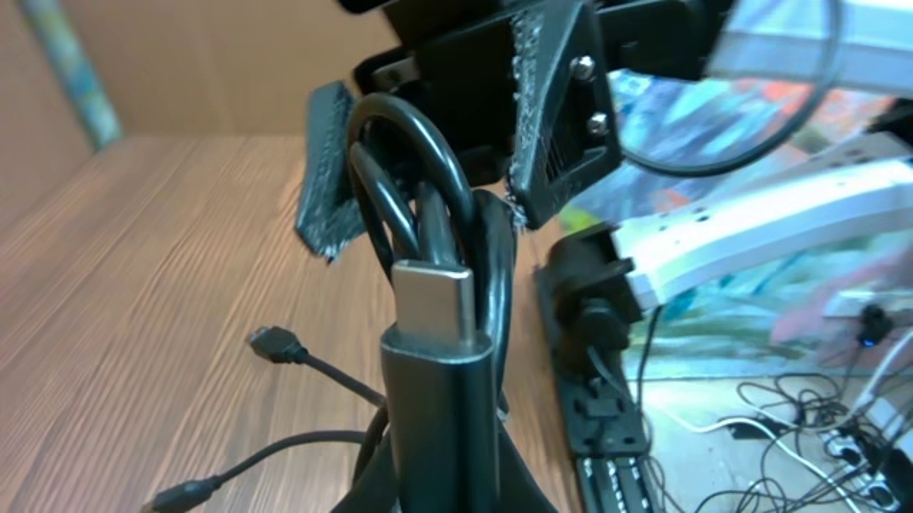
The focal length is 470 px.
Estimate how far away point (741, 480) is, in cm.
121.6
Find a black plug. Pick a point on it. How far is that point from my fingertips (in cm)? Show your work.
Where the fingertips would meet: at (453, 421), depth ≈ 9.5 cm
Black plug: at (277, 346), depth ≈ 49.9 cm
Forward = object depth - fingertip depth = 49.9 - 9.5 = 40.4 cm
Right of the fingertips ≈ -19.3 cm
Down from the fingertips ≈ 6.3 cm
Distance = √(forward² + right² + down²) = √(40.4² + (-19.3)² + 6.3²) = 45.2 cm
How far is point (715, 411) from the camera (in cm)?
137.5
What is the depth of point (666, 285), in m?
0.357
